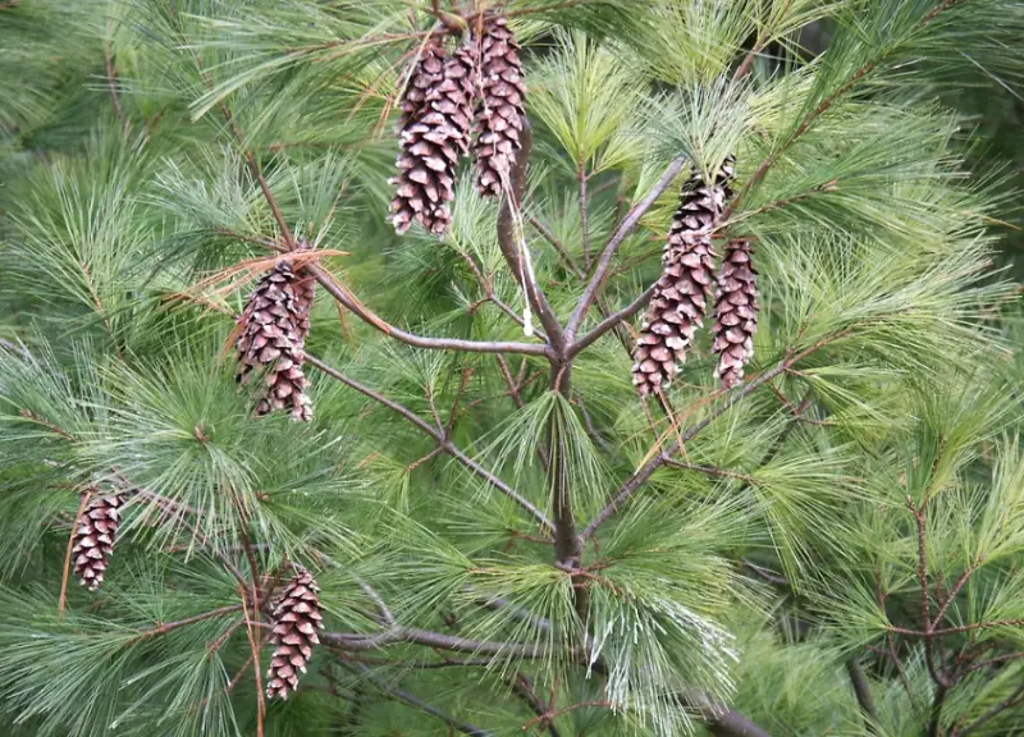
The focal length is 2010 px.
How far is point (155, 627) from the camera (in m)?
1.261
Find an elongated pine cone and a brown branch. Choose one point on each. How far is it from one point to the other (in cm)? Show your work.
Elongated pine cone: at (681, 282), depth ≈ 112.7 cm
Brown branch: at (695, 431), depth ≈ 130.3 cm
Offset across the image ≈ 9.3 cm
Depth offset = 130.3 - 112.7 = 17.6 cm
Straight-line distance = √(offset across the image² + depth offset²) = √(9.3² + 17.6²) = 19.9 cm
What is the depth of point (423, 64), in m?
1.052
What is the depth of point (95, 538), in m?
1.232
